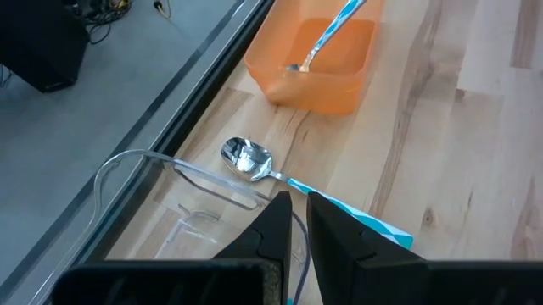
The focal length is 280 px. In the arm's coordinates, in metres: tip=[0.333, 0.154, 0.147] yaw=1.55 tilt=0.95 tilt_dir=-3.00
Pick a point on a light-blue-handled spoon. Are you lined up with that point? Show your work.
Light-blue-handled spoon: at (246, 157)
Spot straight below the gripper: (325, 272)
Error right in the image ≈ -0.067 m
Error up in the image ≈ 0.110 m
Image right, in the arm's axes = (cos(yaw), sin(yaw)) = (cos(1.55), sin(1.55)) = (0.021, 1.000)
Image up, in the arm's axes = (-sin(yaw), cos(yaw)) = (-1.000, 0.021)
Move = error right * image right + error up * image up = -0.067 * (0.021, 1.000) + 0.110 * (-1.000, 0.021) = (-0.111, -0.065) m
Target = tip + move = (0.333, 0.154) + (-0.111, -0.065) = (0.222, 0.089) m
Length of the move = sqrt((-0.111)^2 + (-0.065)^2) = 0.129 m
Lined up (within 0.02 m)? 0.129 >= 0.02, so no
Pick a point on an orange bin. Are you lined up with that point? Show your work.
Orange bin: at (323, 90)
Spot straight below the gripper: (325, 272)
Error right in the image ≈ 0.019 m
Error up in the image ≈ 0.162 m
Image right, in the arm's axes = (cos(yaw), sin(yaw)) = (cos(1.55), sin(1.55)) = (0.021, 1.000)
Image up, in the arm's axes = (-sin(yaw), cos(yaw)) = (-1.000, 0.021)
Move = error right * image right + error up * image up = 0.019 * (0.021, 1.000) + 0.162 * (-1.000, 0.021) = (-0.162, 0.022) m
Target = tip + move = (0.333, 0.154) + (-0.162, 0.022) = (0.171, 0.176) m
Length of the move = sqrt((-0.162)^2 + 0.022^2) = 0.163 m
Lined up (within 0.02 m)? 0.163 >= 0.02, so no
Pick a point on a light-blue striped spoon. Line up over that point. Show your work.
Light-blue striped spoon: at (323, 39)
Spot straight below the gripper: (325, 272)
Error right in the image ≈ 0.026 m
Error up in the image ≈ 0.248 m
Image right, in the arm's axes = (cos(yaw), sin(yaw)) = (cos(1.55), sin(1.55)) = (0.021, 1.000)
Image up, in the arm's axes = (-sin(yaw), cos(yaw)) = (-1.000, 0.021)
Move = error right * image right + error up * image up = 0.026 * (0.021, 1.000) + 0.248 * (-1.000, 0.021) = (-0.247, 0.031) m
Target = tip + move = (0.333, 0.154) + (-0.247, 0.031) = (0.086, 0.185) m
Length of the move = sqrt((-0.247)^2 + 0.031^2) = 0.249 m
Lined up to begin with (within 0.02 m)? 0.249 >= 0.02, so no
